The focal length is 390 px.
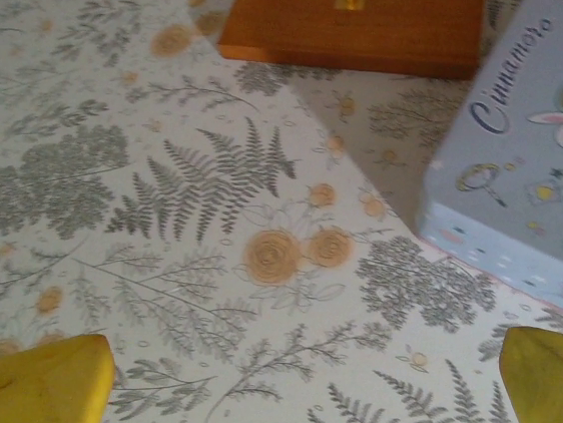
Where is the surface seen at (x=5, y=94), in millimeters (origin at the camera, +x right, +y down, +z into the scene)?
(-277, -117, 399)

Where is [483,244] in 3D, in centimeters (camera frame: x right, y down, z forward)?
(10.7, 1.7, 20.1)

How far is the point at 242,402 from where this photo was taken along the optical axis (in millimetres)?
248

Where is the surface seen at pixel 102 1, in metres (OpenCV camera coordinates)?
(-0.191, -0.225, 0.420)

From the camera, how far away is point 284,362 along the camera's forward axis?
0.825 ft

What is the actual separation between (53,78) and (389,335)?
15.38 inches

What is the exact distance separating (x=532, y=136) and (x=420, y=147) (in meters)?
0.095

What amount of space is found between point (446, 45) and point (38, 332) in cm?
37.4

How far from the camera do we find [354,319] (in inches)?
9.88

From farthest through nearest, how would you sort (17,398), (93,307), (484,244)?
(93,307)
(484,244)
(17,398)

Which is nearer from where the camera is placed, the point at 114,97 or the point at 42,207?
the point at 42,207

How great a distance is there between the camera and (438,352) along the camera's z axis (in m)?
0.233

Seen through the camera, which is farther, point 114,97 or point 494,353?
point 114,97

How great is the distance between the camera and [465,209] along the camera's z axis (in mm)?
187

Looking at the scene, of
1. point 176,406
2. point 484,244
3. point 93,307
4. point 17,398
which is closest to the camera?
point 17,398

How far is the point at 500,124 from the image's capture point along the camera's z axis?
0.197 meters

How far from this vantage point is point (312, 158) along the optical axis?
11.76 inches

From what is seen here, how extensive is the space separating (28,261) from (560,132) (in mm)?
378

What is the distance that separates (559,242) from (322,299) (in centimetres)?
14.1

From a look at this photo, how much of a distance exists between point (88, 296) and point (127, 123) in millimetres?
151

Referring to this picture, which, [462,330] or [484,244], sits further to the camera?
[462,330]

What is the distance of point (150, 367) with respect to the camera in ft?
0.882

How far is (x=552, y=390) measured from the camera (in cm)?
7.4
